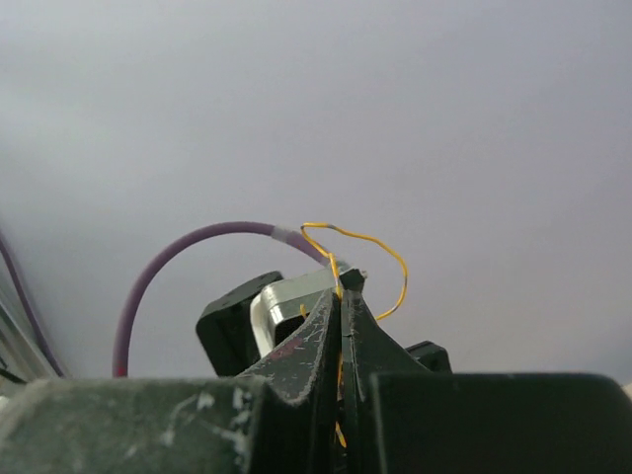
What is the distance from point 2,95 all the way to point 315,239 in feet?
1.465

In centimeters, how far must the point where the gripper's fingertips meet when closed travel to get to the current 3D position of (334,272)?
8.0

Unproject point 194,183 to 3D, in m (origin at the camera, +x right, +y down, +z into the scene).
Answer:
(-0.165, -0.074, 0.602)

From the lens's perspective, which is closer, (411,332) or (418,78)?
(418,78)

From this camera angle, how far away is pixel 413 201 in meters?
0.605

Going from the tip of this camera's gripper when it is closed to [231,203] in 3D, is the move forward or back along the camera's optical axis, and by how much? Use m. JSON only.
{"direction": "forward", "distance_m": 0.457}

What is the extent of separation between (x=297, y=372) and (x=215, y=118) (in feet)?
1.834

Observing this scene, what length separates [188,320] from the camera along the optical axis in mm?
625

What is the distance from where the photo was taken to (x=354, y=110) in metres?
0.586

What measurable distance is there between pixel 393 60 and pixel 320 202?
21.9 cm

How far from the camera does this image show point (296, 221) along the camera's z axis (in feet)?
2.000

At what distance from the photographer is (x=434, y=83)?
580 mm

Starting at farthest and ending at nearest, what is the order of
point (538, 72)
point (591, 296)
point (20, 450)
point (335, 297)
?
point (591, 296) → point (538, 72) → point (335, 297) → point (20, 450)

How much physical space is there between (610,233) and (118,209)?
718 mm

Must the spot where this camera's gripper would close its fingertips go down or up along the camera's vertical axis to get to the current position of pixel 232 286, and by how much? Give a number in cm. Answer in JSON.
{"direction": "down", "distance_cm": 4.9}

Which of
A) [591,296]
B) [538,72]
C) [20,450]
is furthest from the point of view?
[591,296]

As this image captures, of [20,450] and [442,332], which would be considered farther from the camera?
[442,332]

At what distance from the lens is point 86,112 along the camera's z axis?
59.0cm

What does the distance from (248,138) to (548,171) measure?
17.09 inches

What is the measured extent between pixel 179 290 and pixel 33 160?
0.255 meters

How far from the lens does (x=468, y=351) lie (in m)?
0.637

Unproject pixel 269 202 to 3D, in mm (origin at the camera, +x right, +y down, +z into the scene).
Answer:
(-64, -47, 605)

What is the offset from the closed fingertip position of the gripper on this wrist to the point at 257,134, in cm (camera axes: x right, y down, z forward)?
(-8.9, -16.1, 44.4)

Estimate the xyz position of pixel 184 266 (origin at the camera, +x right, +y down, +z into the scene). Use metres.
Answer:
(-0.182, 0.041, 0.614)

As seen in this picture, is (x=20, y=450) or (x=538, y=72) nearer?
(x=20, y=450)

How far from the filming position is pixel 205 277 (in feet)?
2.020

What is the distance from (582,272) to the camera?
0.619 m
